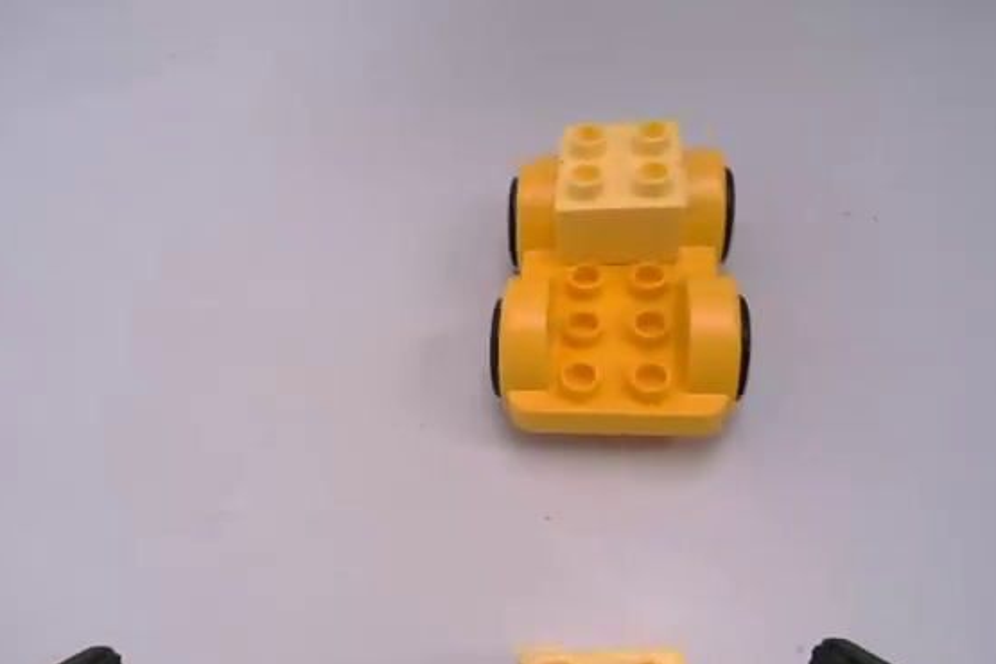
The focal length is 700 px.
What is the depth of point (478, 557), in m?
0.169
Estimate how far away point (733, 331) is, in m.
0.155
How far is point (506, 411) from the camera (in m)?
0.174
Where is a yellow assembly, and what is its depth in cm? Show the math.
Location: (621, 329)
Edges: (514, 278), (729, 278)
Span in pixels = 729 − 514 = 215 px
Actual span ≈ 5.1 cm
Distance from the camera = focal length × actual span ÷ span in pixels = 700 × 5.1 ÷ 215 = 16.6 cm
